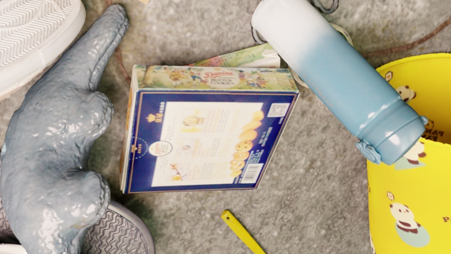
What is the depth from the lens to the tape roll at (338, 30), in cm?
63.8
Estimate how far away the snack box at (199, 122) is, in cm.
59.4
